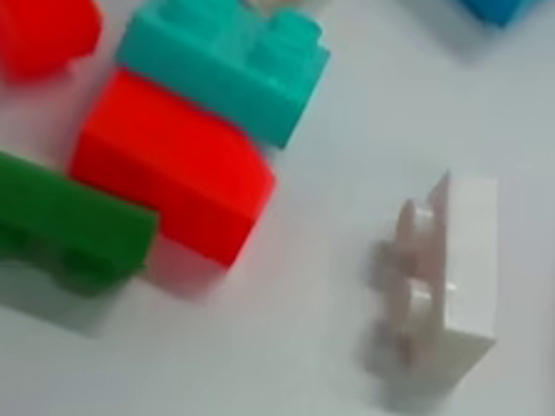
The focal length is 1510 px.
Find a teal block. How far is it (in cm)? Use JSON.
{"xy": [249, 68], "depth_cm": 24.2}
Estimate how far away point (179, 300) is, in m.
0.25
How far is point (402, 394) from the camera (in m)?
0.25
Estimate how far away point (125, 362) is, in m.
0.24
